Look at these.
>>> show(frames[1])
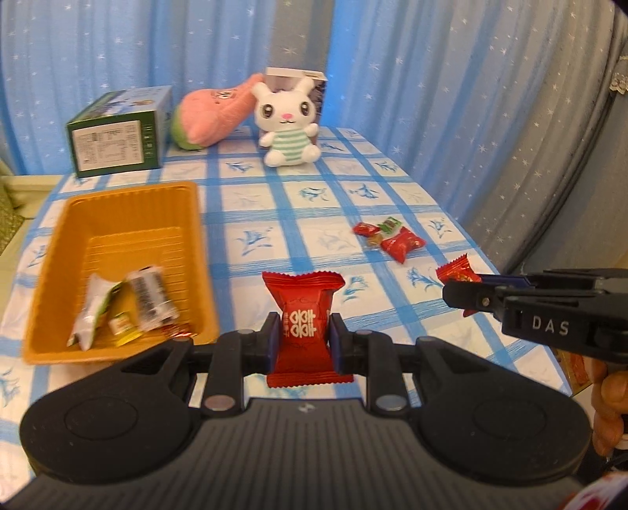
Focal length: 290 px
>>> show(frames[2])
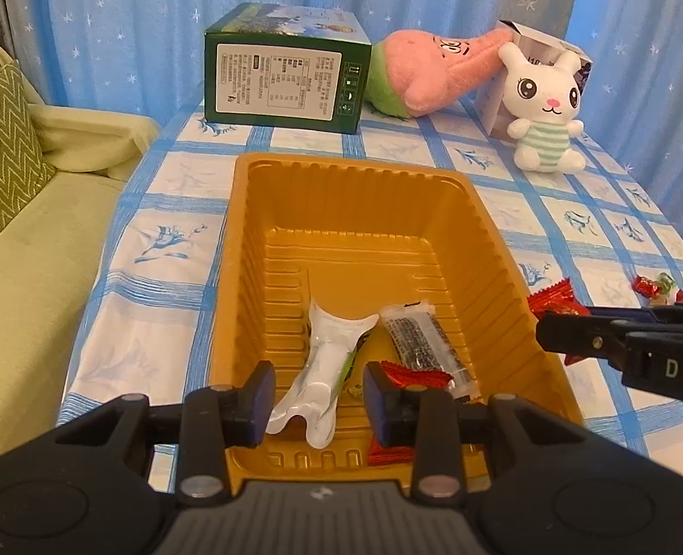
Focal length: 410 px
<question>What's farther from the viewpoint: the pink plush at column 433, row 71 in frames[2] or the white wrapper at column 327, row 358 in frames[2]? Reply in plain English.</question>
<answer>The farther one is the pink plush.</answer>
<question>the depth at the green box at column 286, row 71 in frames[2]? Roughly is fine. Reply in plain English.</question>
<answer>About 0.44 metres from the camera.</answer>
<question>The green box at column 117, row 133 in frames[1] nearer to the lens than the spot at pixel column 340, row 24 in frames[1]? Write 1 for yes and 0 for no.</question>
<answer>1</answer>
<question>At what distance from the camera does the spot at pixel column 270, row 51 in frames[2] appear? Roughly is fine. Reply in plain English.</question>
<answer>About 0.42 metres from the camera.</answer>
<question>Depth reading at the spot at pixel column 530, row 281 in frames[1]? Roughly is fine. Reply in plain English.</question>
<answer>Somewhere near 0.16 metres.</answer>
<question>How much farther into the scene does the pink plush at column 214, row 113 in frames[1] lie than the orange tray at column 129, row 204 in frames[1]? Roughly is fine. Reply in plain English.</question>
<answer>Close to 0.18 metres.</answer>
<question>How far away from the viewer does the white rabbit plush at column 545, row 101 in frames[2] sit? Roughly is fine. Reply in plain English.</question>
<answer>Somewhere near 0.47 metres.</answer>
